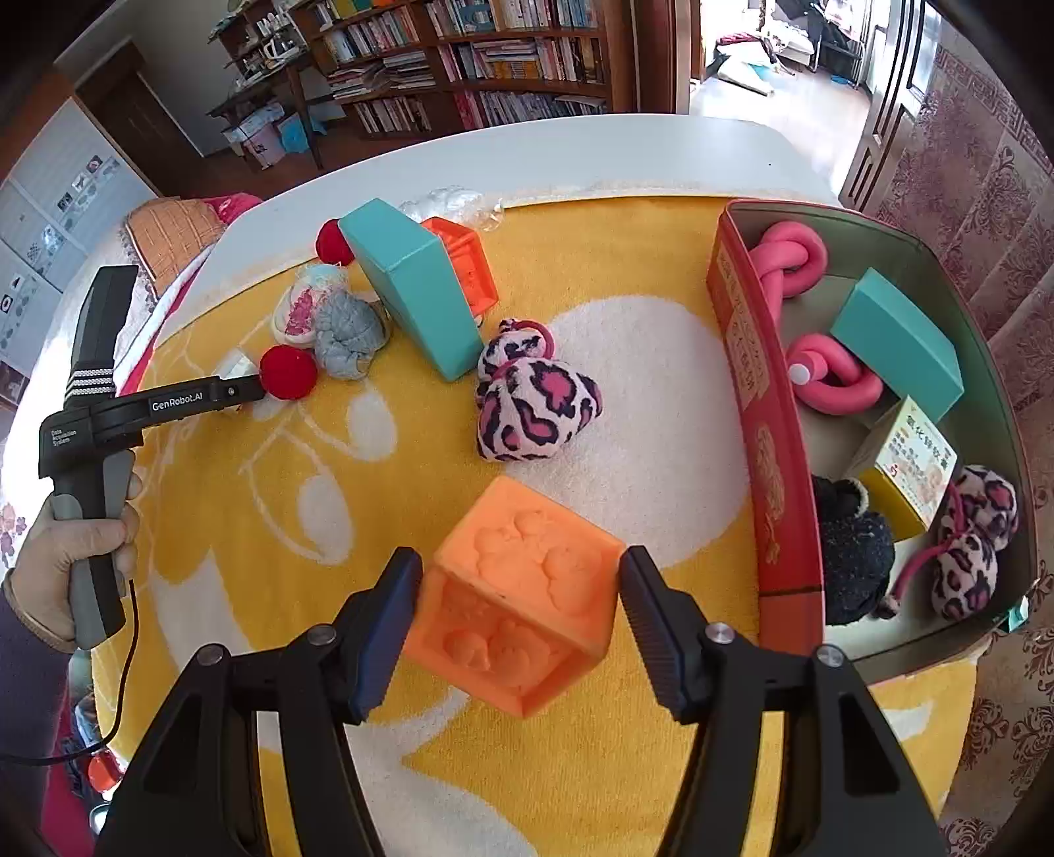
Query: Suppose the pink knotted tube at (791, 258) and the orange toy cube at (521, 594) were shifted, keeping their distances from the camera, so it looked straight through both. Which would be in front, the pink knotted tube at (791, 258) or the orange toy cube at (521, 594)?
Result: the orange toy cube
Query: Scanning the picture right to left like Arabic text, which would you reach first, the pink knotted tube at (791, 258) or the orange toy cube at (521, 594)?
Result: the pink knotted tube
Query: If the photo were read like a map with north at the top, which of the orange toy cube at (521, 594) or the leopard-print pouch at (534, 409) would be further south?
Result: the orange toy cube
Query: If the red tin container at (765, 422) were shoved to the right across the picture, would it head toward the edge or the middle?
Result: the edge
Query: For an observer way out past the leopard-print pouch at (534, 409) and the orange toy cube at (521, 594), facing the camera, which would be the background object, the orange toy cube at (521, 594) or the leopard-print pouch at (534, 409)?
Result: the orange toy cube
Query: Suppose the frame were flipped horizontally; would the leopard-print pouch at (534, 409) then be leftward of the pink knotted tube at (791, 258)?
Result: no
